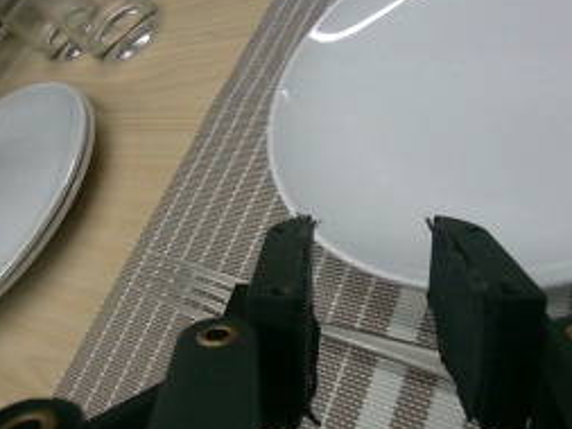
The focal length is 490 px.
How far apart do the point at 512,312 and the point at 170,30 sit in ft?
1.207

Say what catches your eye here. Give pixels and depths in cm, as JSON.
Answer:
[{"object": "fork", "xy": [191, 283], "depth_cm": 23.5}, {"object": "white plate", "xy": [550, 98], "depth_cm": 18.4}]

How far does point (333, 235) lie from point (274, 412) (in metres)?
0.117

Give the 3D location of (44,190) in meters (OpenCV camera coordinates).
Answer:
(-0.157, -0.015, 0.335)

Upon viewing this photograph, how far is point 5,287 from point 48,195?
7.3cm

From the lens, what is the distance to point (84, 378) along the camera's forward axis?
0.237m

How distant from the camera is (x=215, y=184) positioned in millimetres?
263

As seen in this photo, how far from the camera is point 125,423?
0.212 ft

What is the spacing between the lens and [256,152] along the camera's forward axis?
10.26 inches

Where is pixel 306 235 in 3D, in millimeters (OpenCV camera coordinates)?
(4, 4, 93)

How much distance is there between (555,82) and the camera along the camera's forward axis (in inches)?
7.36

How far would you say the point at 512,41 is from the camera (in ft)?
0.681

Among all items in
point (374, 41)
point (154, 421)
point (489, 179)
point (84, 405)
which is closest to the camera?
point (154, 421)

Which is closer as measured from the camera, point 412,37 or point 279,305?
point 279,305

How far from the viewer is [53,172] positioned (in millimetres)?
339

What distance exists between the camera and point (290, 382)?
75mm

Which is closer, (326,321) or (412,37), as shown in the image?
(326,321)

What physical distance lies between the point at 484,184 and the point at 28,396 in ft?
0.773
